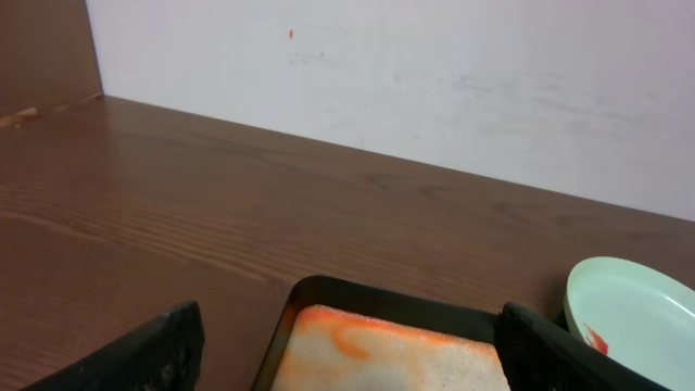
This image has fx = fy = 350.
Prompt: Which of the spot at <188, 224> and the spot at <97, 160> is at the greater distance from the camera?
Response: The spot at <97, 160>

Prompt: Which of the spot at <12, 295> and the spot at <529, 85> is at the greater distance from the camera?
Response: The spot at <529, 85>

Prompt: Estimate the real-world distance between the spot at <130, 141> and the spot at <529, 85>.
Response: 23.8 in

Prompt: Estimate depth: the spot at <442, 37>.
Response: 20.5 in

Prompt: Say the depth of the spot at <319, 19>.
Response: 21.1 in

Prompt: What's the camera's distance to the spot at <130, 141>?
Response: 20.3 in

Prompt: how far away is the spot at <442, 37> from the spot at <97, 160>
Response: 20.0 in

